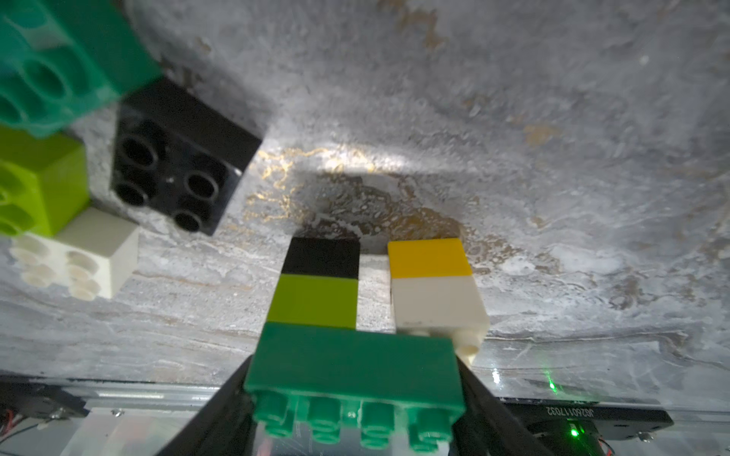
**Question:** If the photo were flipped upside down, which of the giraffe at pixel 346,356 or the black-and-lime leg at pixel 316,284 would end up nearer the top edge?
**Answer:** the giraffe

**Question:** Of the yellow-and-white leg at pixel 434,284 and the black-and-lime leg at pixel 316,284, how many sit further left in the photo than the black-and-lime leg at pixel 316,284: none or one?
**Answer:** none

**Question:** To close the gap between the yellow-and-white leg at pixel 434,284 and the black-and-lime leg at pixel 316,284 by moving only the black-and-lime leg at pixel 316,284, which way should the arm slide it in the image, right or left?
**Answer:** right

